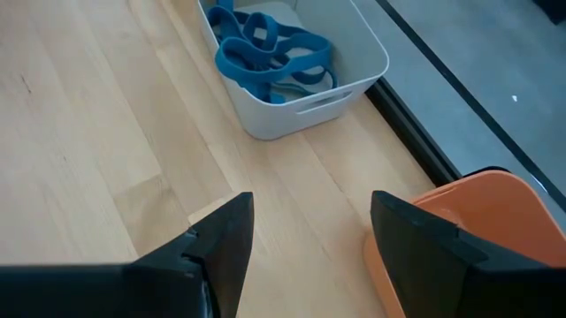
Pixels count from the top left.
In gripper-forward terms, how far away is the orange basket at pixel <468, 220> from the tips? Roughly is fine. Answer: 6 in
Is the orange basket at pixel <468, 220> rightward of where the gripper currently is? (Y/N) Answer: Y
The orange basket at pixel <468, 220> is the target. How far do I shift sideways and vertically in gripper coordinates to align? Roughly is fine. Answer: right 7 in and down 4 in
